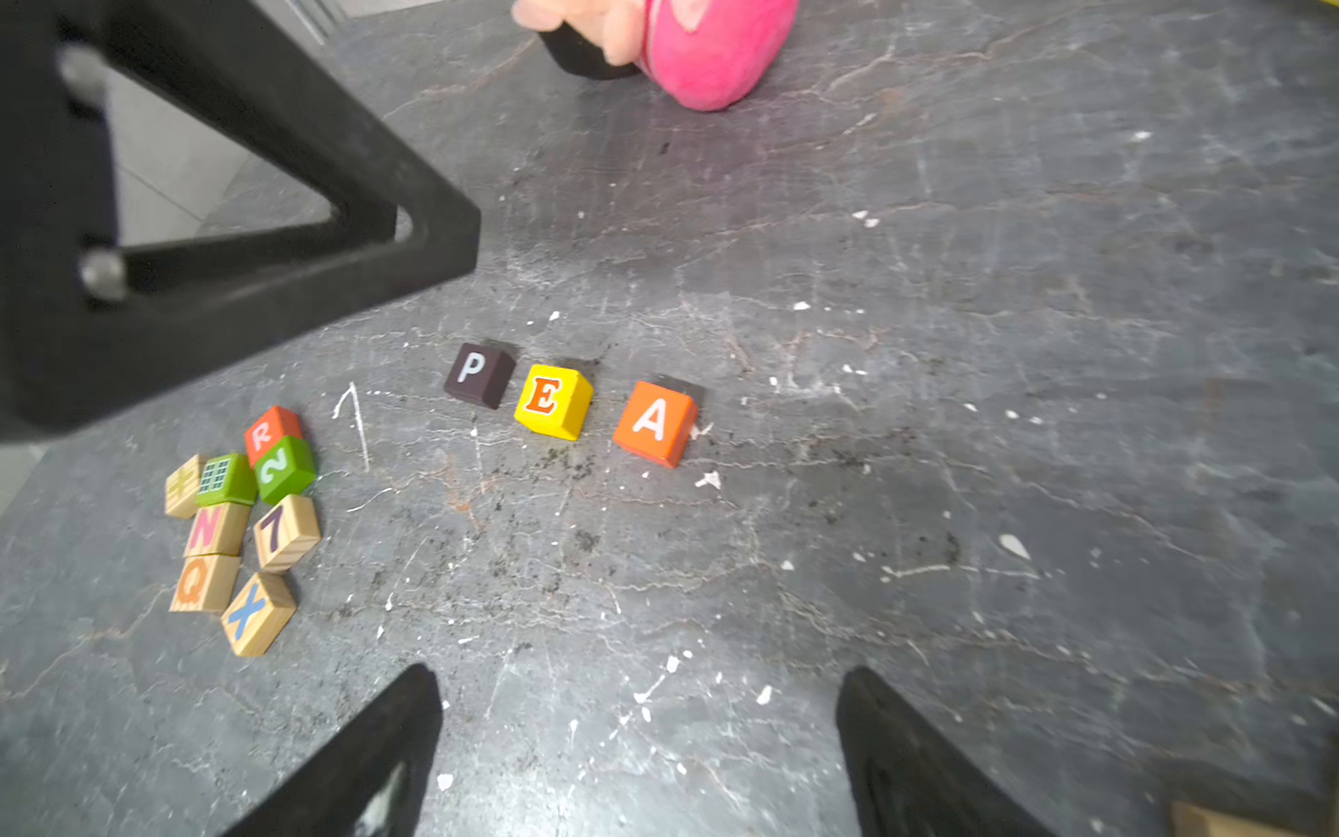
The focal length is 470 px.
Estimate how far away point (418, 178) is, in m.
0.097
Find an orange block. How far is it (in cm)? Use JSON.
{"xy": [657, 420], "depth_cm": 21.3}
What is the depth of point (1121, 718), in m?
0.142
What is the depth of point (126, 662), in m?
0.298
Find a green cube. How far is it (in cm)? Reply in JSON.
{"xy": [286, 469], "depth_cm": 28.7}
